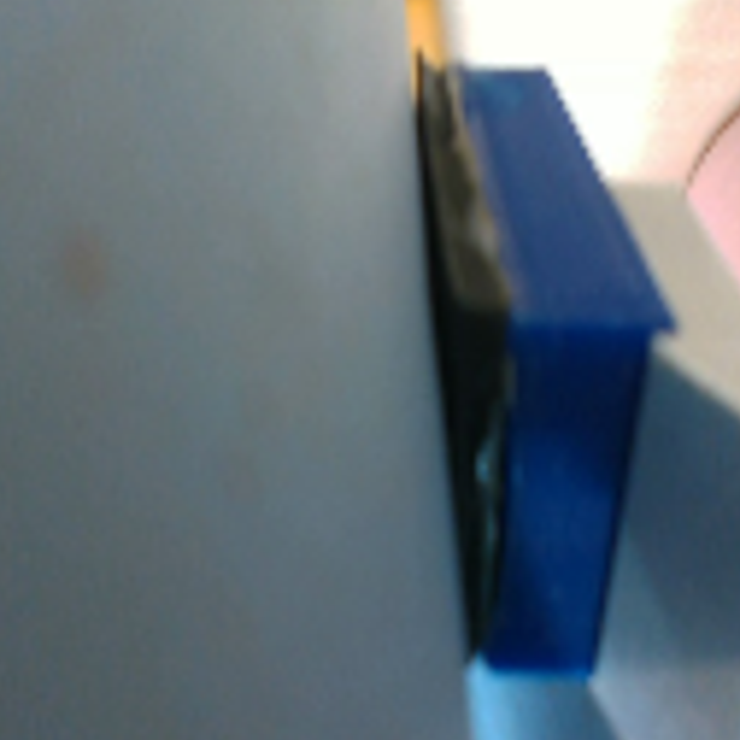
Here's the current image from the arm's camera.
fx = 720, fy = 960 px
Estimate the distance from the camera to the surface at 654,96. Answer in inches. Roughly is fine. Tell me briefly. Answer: 9 inches, roughly.
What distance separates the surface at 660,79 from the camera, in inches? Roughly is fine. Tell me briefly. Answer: 9 inches or so.
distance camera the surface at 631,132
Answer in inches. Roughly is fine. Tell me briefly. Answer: Maybe 10 inches.
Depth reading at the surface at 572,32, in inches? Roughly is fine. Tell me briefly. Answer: 9 inches from the camera.
